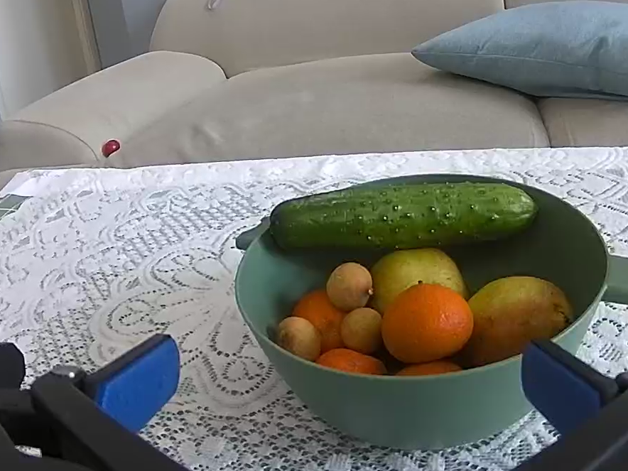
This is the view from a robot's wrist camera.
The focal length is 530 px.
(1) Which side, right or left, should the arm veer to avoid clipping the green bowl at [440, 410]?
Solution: left
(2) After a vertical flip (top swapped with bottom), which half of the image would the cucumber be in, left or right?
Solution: right
